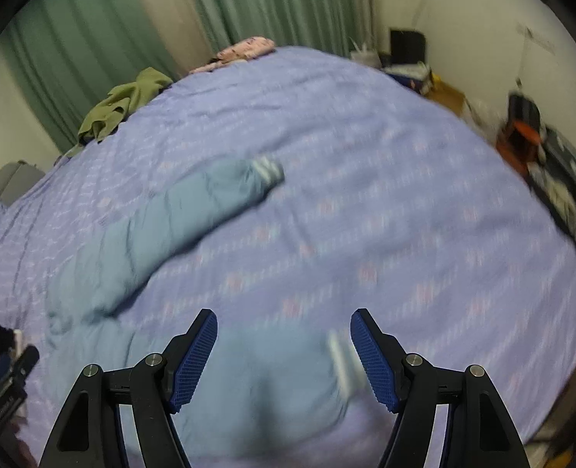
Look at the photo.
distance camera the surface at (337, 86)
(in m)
0.522 m
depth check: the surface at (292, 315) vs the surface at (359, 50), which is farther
The surface at (359, 50)
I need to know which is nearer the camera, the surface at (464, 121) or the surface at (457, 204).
The surface at (457, 204)
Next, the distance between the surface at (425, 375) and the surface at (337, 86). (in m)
0.636 m
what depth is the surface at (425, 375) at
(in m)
0.059 m
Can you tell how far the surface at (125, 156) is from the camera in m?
0.505 m
